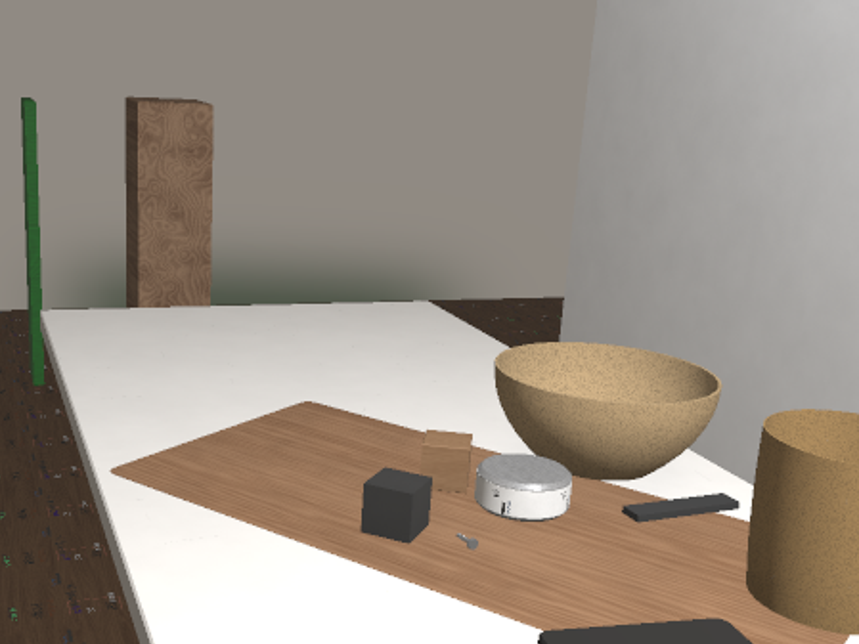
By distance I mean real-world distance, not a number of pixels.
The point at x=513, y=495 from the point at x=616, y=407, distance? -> 0.13 m
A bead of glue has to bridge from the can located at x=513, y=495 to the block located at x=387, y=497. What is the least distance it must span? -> 0.06 m
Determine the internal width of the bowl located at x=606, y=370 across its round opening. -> 0.21 m
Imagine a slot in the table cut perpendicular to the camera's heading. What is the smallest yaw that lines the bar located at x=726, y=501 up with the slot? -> 26 degrees
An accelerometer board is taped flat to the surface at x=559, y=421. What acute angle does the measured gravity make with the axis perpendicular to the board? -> 74 degrees
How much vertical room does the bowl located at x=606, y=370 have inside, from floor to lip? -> 0.09 m
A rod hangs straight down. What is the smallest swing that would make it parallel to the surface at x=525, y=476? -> 88 degrees
